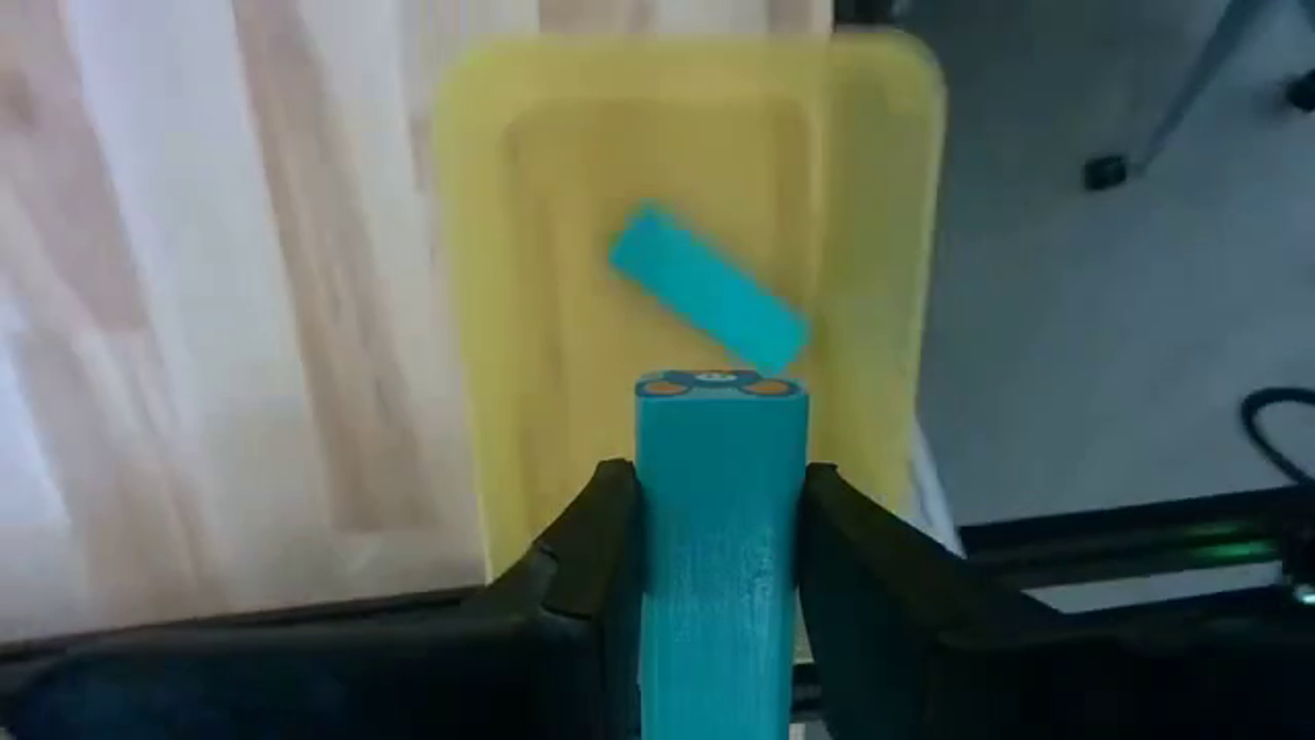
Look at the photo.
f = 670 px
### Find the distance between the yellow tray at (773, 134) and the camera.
23.4 centimetres

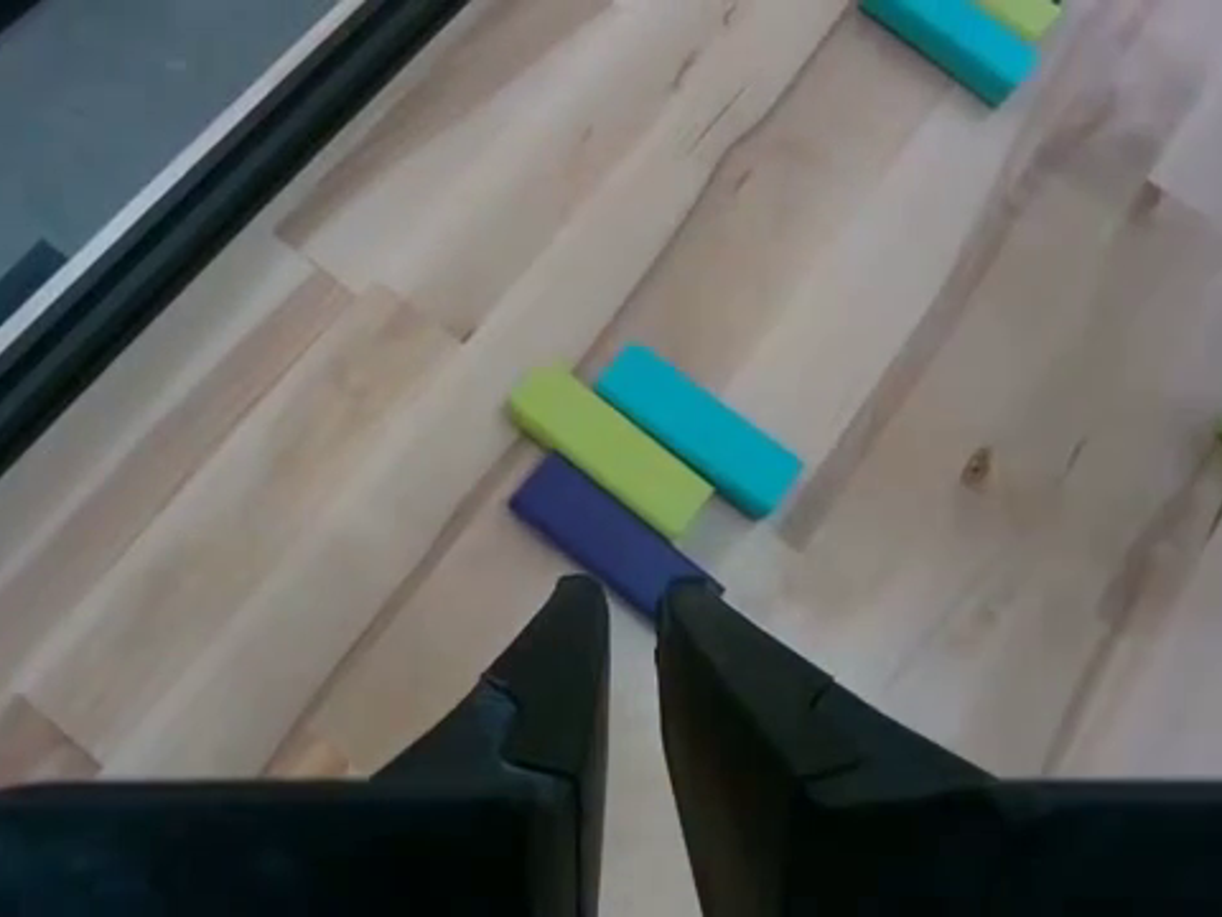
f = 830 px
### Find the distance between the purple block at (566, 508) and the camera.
28.1 centimetres

